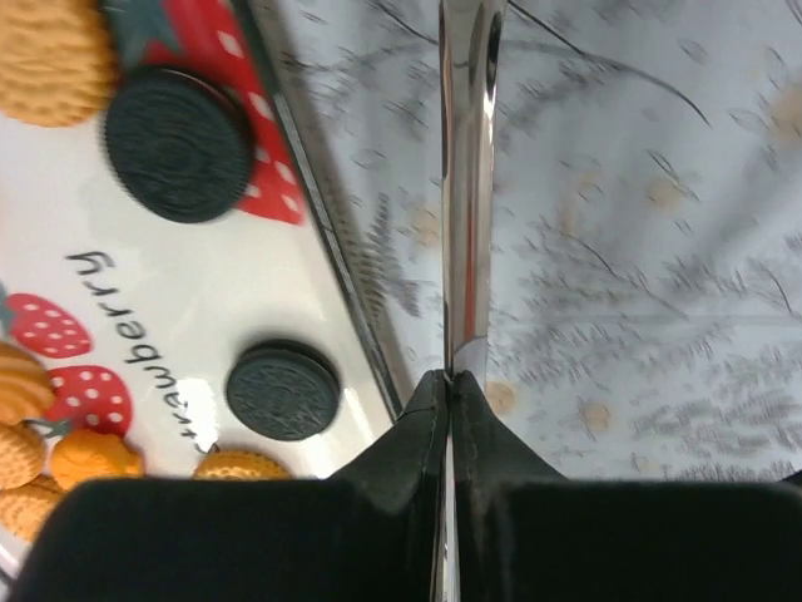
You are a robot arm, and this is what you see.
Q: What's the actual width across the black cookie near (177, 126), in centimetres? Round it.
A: 4 centimetres
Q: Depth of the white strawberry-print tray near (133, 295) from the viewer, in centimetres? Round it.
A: 21 centimetres
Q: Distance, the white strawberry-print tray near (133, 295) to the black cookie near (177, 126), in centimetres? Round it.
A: 8 centimetres
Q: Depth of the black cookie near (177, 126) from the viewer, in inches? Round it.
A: 6 inches
